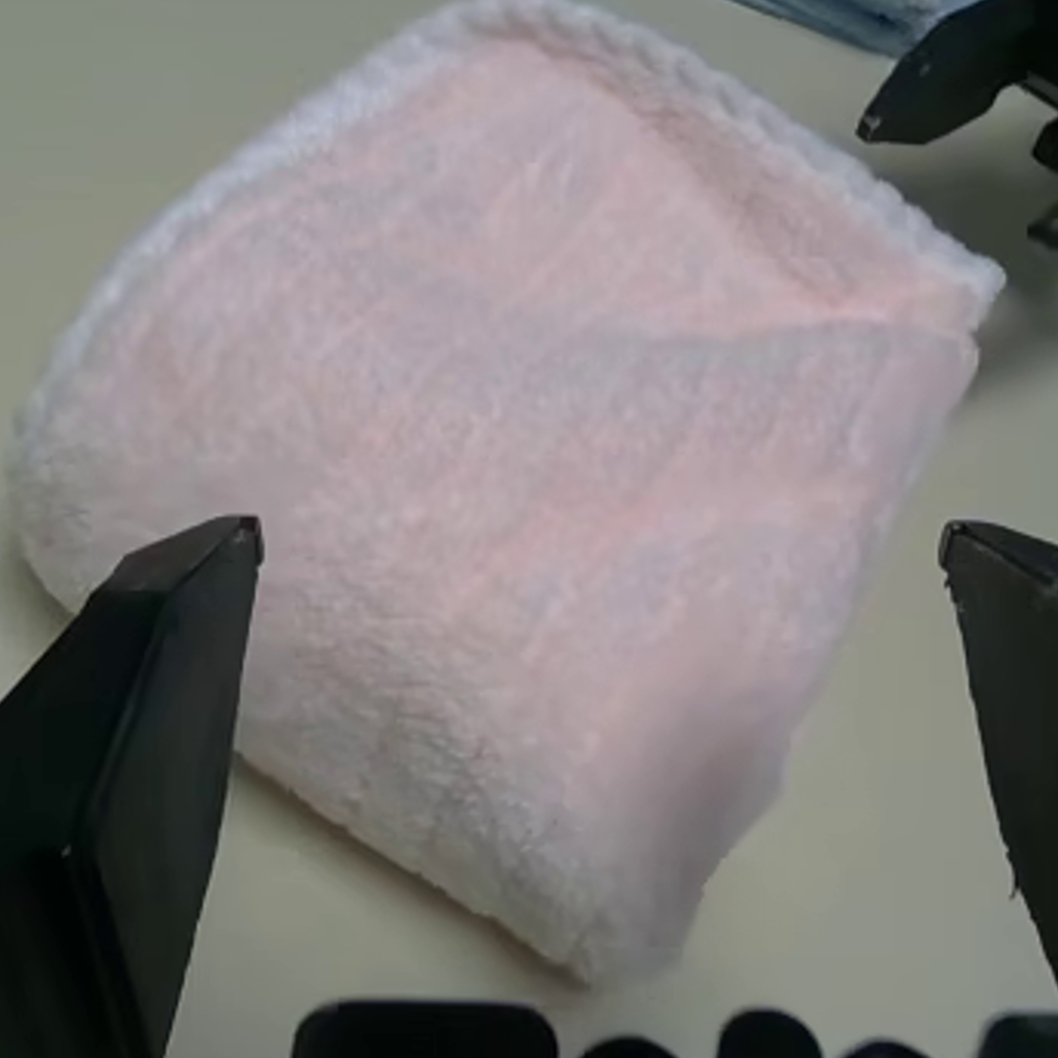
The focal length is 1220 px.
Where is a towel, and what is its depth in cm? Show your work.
Location: (570, 367)
Opposite edges: (281, 780), (728, 81)
Apparent size = √((728 - 281)² + (780 - 81)²) = 830 px
Physical size ≈ 15.3 cm
Depth = focal length × physical size / apparent size = 1220 × 15.3 / 830 = 22.5 cm
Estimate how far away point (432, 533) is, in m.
0.189
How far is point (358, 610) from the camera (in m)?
0.182
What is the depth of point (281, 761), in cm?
19.5
